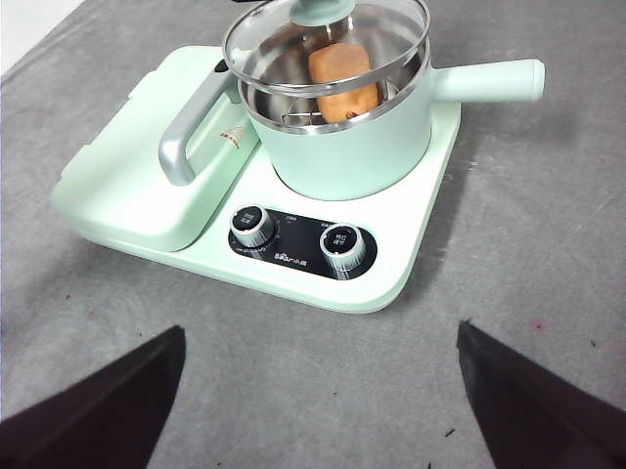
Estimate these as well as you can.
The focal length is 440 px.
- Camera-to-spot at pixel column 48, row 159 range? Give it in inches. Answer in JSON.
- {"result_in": 24.3}
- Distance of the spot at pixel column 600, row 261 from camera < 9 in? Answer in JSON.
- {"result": false}
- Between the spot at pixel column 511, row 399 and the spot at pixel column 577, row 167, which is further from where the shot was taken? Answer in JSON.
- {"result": "spot at pixel column 577, row 167"}
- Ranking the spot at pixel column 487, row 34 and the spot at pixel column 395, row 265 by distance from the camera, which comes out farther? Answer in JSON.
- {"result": "spot at pixel column 487, row 34"}
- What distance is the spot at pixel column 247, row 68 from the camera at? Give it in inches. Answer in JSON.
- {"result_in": 13.7}
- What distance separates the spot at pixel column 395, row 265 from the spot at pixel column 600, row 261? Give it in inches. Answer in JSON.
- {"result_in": 6.6}
